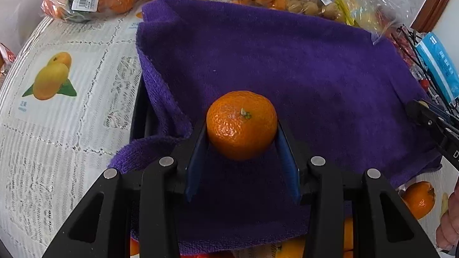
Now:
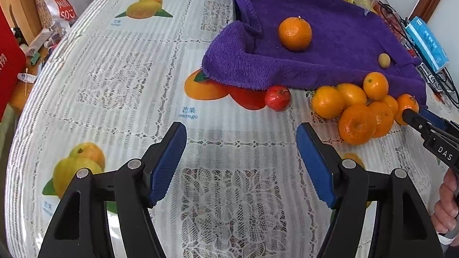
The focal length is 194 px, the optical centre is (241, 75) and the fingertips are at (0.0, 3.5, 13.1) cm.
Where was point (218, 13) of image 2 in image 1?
[136, 82]
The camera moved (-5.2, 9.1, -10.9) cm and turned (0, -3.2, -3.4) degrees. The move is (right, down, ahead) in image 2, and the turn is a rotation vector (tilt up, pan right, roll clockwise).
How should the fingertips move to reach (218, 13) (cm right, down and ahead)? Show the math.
In image 1: (136, 82)
Lens distortion: too large to triangulate
Depth ≈ 26.8 cm
Right of the camera ≈ -3.3 cm
Down from the camera ≈ -9.0 cm
Offset = (right, down, depth) − fingertips = (-3.3, -9.0, 26.8) − (0.0, 3.5, 13.1) = (-3.3, -12.5, 13.7) cm
Between the fingers? no
